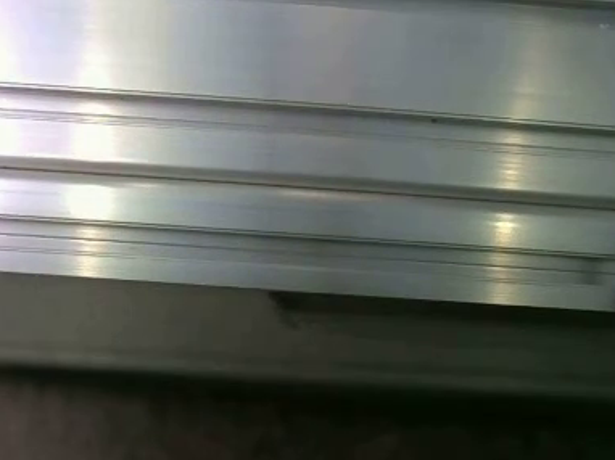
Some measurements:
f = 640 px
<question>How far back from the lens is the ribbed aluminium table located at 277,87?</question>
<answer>20.0 cm.</answer>
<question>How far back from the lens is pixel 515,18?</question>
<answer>20.2 cm.</answer>
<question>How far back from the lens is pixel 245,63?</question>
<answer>19.9 cm.</answer>
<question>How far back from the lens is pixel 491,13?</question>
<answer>20.1 cm.</answer>
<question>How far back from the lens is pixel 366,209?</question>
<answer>20.9 cm.</answer>
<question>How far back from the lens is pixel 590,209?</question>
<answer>21.5 cm.</answer>
